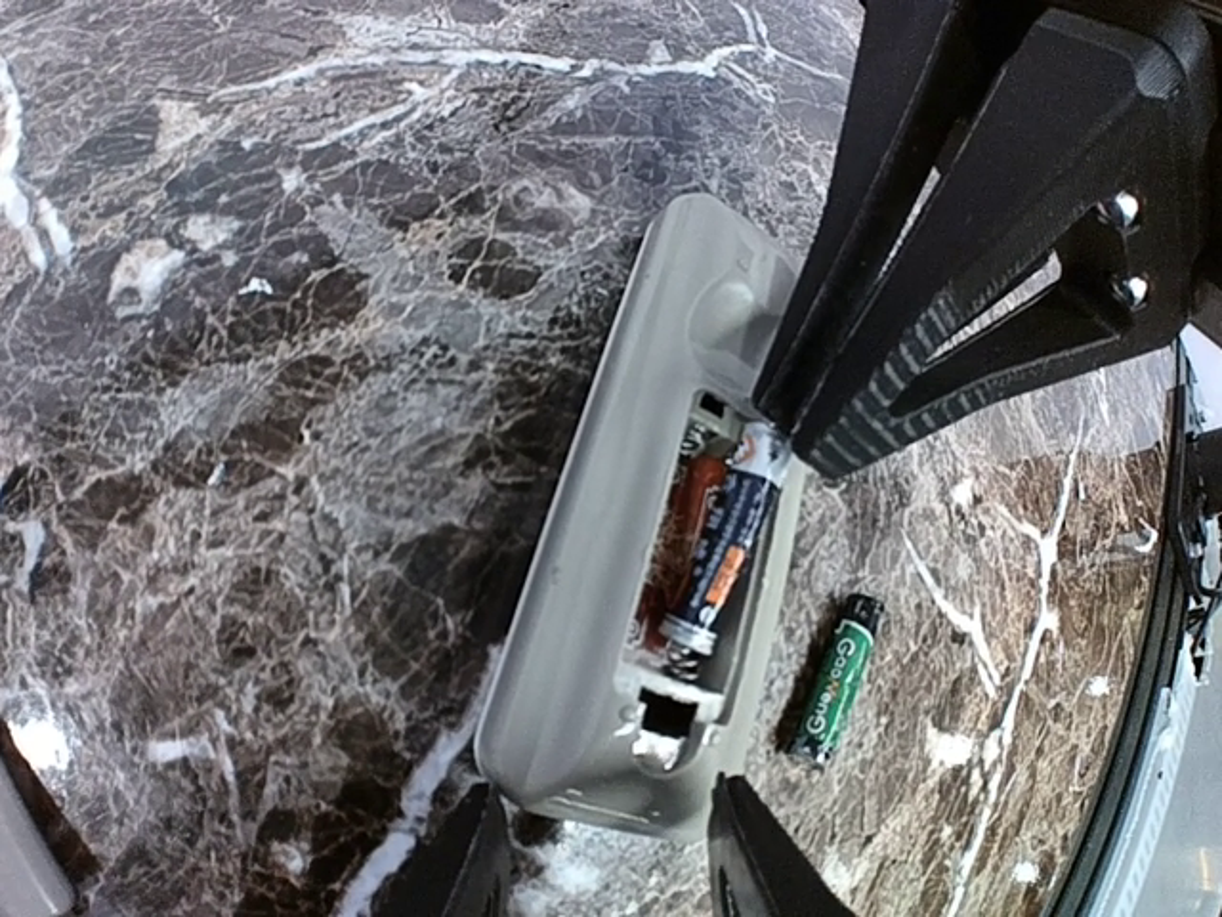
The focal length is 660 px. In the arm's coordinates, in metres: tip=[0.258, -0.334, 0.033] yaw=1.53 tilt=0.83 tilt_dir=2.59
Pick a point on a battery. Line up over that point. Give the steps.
Battery: pixel (842, 669)
Going straight down, the gripper lands at: (610, 809)
Gap right in the image ≈ 0.067 m
Gap up in the image ≈ 0.019 m
Image right, in the arm's axes = (cos(yaw), sin(yaw)) = (cos(1.53), sin(1.53)) = (0.041, 0.999)
Image up, in the arm's axes = (-sin(yaw), cos(yaw)) = (-0.999, 0.041)
Move = gap right × image right + gap up × image up = 0.067 × (0.041, 0.999) + 0.019 × (-0.999, 0.041) = (-0.016, 0.068) m
New position = tip + move = (0.258, -0.334) + (-0.016, 0.068) = (0.242, -0.266) m
Distance to move = √((-0.016)² + 0.068²) = 0.070 m
Lined up before moving (within 0.02 m)? 0.070 ≥ 0.02, so no
